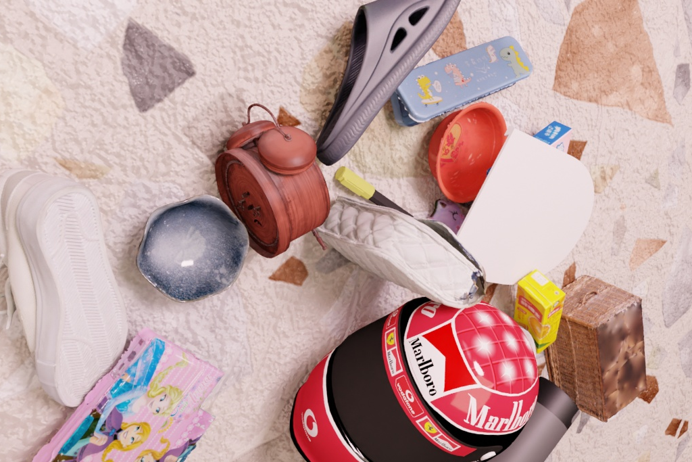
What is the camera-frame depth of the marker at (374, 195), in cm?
76.8
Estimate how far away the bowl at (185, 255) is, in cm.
64.1
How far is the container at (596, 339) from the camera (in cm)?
98.3
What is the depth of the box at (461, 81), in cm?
77.1
